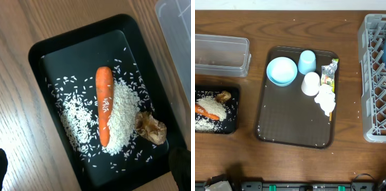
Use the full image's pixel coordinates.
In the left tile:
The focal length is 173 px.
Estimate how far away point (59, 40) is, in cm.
28.1
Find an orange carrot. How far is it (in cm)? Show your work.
Pixel: (103, 103)
Endpoints: (104, 66), (104, 146)
Size in pixels = 146 − 66 = 80 px
Actual size ≈ 13.7 cm
Distance from the camera = focal length × actual size / size in pixels = 173 × 13.7 / 80 = 29.6 cm
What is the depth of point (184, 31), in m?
0.28
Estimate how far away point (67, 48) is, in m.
0.30
